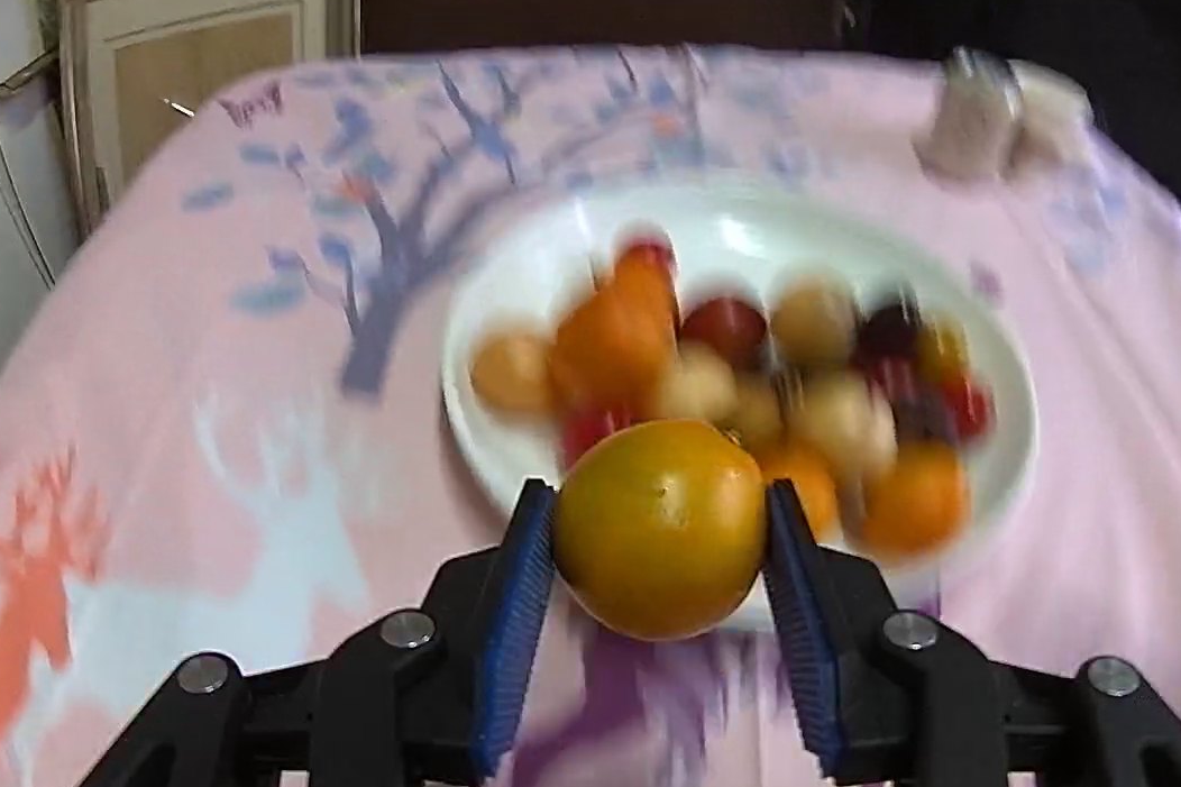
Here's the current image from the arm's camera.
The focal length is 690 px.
1. For this photo, is the white plate or the orange near column 662, row 511 closer to the camera? Tell me briefly.
Pretty sure it's the orange.
2. Roughly how far is the white plate near column 756, row 237 from the orange near column 662, row 511 in the actual scene? Tell me briefly.
About 0.287 m, straight-line.
3. What's the minimum gripper opening that fits around the orange near column 662, row 511? Tell me briefly.
I'd put it at 0.035 m.
